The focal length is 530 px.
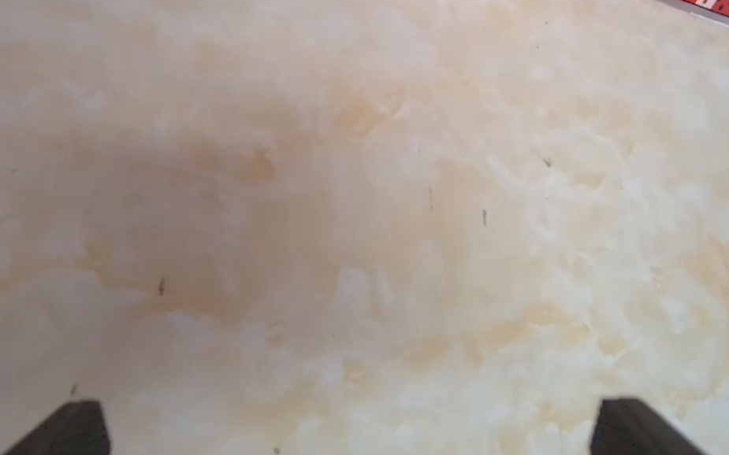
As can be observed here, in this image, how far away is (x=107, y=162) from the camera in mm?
180

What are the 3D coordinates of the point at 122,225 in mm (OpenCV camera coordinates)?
(-81, -1, 176)

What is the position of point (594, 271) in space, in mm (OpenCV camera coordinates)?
(100, 16, 242)

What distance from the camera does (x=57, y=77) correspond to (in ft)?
0.594

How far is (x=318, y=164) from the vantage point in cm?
20.9

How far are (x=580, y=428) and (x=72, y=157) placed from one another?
205 millimetres

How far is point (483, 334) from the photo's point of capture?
0.213 meters

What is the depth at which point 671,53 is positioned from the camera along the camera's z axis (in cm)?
32.0

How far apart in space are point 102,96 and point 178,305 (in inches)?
3.03

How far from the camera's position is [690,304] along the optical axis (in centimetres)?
25.6

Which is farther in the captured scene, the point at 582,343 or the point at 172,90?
the point at 582,343

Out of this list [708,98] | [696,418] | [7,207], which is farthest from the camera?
[708,98]

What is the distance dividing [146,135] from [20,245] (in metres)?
0.052

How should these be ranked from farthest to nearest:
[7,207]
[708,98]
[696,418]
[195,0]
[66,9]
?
[708,98]
[696,418]
[195,0]
[66,9]
[7,207]

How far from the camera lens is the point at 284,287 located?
19.0 centimetres

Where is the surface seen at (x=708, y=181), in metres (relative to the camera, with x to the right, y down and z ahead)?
(0.183, -0.025, 0.291)

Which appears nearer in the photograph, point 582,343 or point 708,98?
point 582,343

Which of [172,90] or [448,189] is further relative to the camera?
[448,189]

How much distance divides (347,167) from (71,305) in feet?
0.349

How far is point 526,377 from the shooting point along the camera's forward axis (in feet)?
0.702

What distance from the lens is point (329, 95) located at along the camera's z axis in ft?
0.725

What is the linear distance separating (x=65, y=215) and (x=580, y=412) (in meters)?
0.196

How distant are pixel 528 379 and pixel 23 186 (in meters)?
0.189
